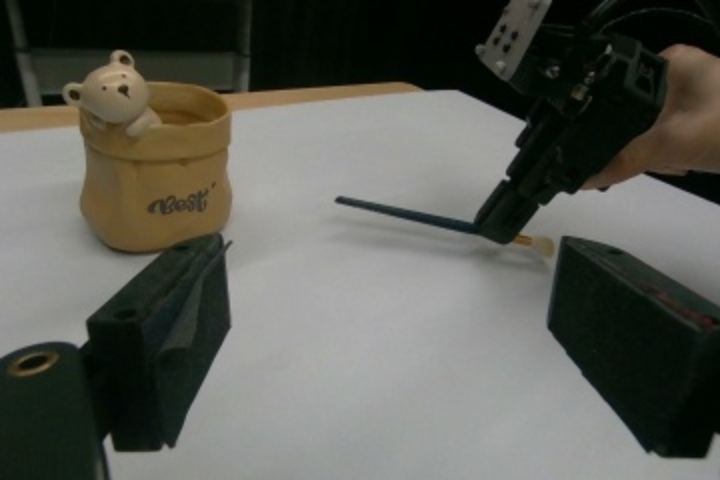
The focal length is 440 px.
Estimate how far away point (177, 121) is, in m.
0.275
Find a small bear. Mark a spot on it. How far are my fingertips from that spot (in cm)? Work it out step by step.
Where the fingertips would meet: at (383, 269), depth ≈ 11.4 cm
Small bear: at (111, 95), depth ≈ 19.3 cm
Ahead = object depth - fingertip depth = 19.3 - 11.4 = 7.9 cm
Right of the fingertips ≈ -11.5 cm
Down from the fingertips ≈ -7.3 cm
Straight-line distance = √(ahead² + right² + down²) = √(7.9² + (-11.5)² + (-7.3)²) = 15.7 cm
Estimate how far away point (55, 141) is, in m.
0.337
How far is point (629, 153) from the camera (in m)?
0.248
